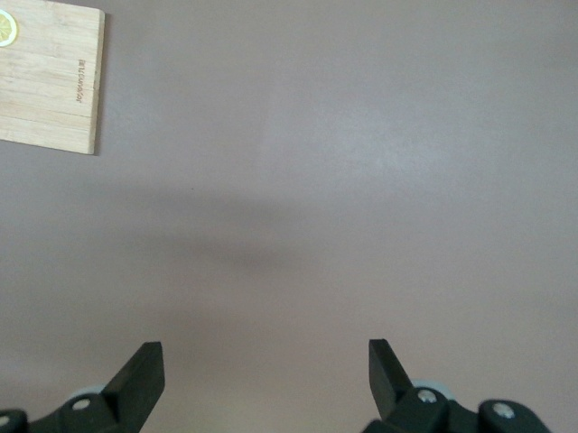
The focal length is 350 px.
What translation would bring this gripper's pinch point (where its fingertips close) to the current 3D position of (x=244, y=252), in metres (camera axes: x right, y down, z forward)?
(-0.072, 0.001, 0.458)

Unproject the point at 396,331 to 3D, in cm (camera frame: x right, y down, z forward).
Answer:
(18.6, 20.2, 62.0)

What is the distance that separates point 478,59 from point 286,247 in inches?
17.17

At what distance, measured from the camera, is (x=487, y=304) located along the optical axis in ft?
1.98

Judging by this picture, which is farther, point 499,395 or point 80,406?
point 499,395

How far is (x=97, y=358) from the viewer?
670mm

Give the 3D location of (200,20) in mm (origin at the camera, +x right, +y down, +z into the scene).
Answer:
(-152, -329, 577)

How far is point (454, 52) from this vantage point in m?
0.55

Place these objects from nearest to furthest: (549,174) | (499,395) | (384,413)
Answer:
(384,413) → (549,174) → (499,395)

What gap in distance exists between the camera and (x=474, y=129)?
1.858 ft

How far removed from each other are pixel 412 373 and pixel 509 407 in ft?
1.97

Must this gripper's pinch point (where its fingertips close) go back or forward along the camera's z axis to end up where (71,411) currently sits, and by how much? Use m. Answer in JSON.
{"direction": "back", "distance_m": 0.064}

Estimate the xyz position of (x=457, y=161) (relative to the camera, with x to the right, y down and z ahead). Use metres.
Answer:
(0.275, -0.093, 0.575)

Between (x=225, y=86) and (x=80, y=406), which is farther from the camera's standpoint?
(x=225, y=86)

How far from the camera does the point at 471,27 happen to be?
1.793 feet

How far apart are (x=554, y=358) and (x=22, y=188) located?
1.00 meters

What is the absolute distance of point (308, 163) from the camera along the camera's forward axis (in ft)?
1.95

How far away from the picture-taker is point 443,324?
61.2 cm

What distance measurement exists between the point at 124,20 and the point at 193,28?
0.12 meters

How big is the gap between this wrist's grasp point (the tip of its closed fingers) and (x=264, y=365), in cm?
52.9

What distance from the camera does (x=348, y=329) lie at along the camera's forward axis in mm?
626

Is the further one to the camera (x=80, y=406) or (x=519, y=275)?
(x=519, y=275)

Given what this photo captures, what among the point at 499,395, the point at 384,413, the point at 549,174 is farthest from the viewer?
the point at 499,395

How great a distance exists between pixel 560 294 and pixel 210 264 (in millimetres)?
607

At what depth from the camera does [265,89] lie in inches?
22.97

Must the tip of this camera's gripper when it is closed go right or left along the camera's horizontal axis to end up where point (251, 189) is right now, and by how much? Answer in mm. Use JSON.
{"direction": "left", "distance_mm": 58}

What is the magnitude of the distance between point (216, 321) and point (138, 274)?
0.17m
